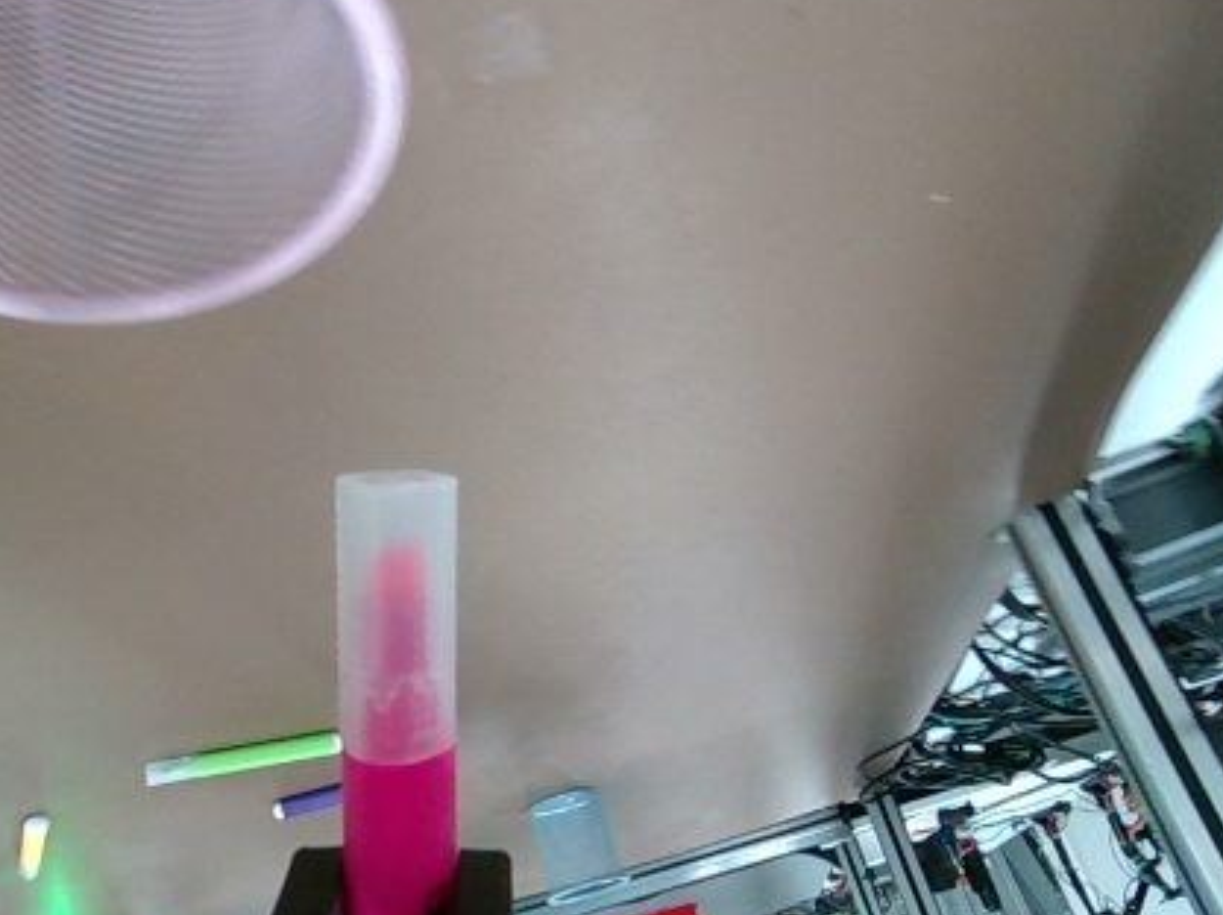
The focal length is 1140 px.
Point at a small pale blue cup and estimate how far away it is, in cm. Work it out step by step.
Location: (570, 840)
Edge pixels: (537, 852), (611, 832)
Apparent size = sqrt((611 - 537)^2 + (852 - 832)^2) = 77 px
Actual size ≈ 9.2 cm
Distance = focal length * actual size / apparent size = 1140 * 9.2 / 77 = 136.2 cm
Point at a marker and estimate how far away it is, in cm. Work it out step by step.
Location: (400, 737)
Edge pixels: (343, 824), (455, 823)
Apparent size = sqrt((455 - 343)^2 + (824 - 823)^2) = 112 px
Actual size ≈ 1.4 cm
Distance = focal length * actual size / apparent size = 1140 * 1.4 / 112 = 14.2 cm
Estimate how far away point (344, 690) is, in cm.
14.9
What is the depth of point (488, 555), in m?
0.589
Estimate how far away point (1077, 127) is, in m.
0.391
